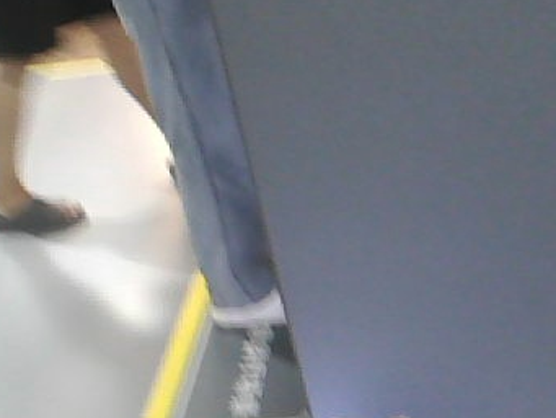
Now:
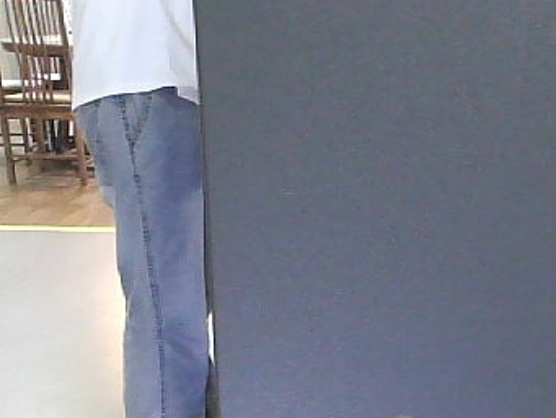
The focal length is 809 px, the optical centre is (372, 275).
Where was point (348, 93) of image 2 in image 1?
out of view
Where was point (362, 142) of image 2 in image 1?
[380, 2]
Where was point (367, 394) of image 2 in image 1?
[420, 258]
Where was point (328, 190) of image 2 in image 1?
[351, 59]
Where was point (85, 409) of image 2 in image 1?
[153, 248]
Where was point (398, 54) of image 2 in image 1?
out of view
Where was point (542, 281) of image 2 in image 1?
out of view
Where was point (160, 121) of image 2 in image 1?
out of view
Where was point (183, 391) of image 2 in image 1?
[241, 224]
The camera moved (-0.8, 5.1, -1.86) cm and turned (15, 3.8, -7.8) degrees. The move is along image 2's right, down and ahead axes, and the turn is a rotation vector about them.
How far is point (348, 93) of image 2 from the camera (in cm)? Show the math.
In image 1: out of view, so can't triangulate
Estimated depth: about 48.8 cm
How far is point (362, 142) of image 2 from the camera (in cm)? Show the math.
In image 1: (380, 2)
Lens distortion: small
Without the rotation = (380, 2) rotated by (-15, -3.8, 7.8) degrees = (348, 223)
Parallax in y = 223 - 142 = 81 px
Pixels from centre = 223 - 275 = -52 px
Depth = (focal length * move down - pixels from centre * move ahead) / parallax = (809 * 5.1 - (-52) * (-1.86)) / 81 = (4125.9 - 96.72) / 81 = 4029.18 / 81 = 49.7 cm
